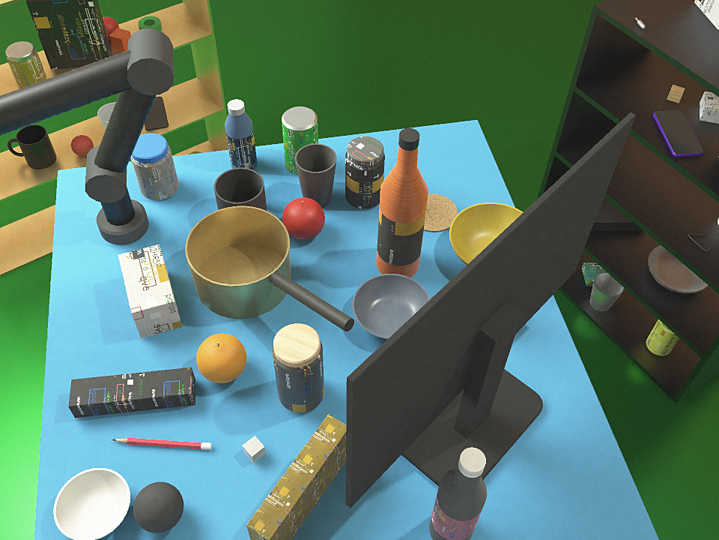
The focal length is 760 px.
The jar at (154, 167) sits 4 ft from the camera.
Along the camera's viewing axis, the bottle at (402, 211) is 4 ft out.
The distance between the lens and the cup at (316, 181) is 4 ft.
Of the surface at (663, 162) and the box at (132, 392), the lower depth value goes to the box at (132, 392).
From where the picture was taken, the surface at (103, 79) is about 4 ft away.
